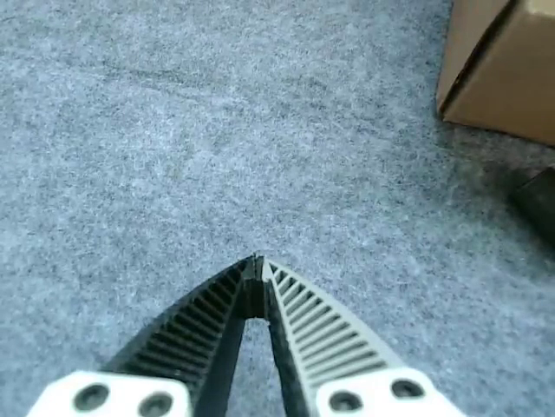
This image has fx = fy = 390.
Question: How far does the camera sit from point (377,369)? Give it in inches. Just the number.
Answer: 3.2

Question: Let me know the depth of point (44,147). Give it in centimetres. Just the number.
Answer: 16.7

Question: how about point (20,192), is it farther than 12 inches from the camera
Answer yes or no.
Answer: No.

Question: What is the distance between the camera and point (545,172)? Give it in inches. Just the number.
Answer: 5.5

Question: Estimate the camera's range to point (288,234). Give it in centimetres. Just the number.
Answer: 14.9

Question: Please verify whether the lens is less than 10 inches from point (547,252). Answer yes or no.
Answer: Yes.

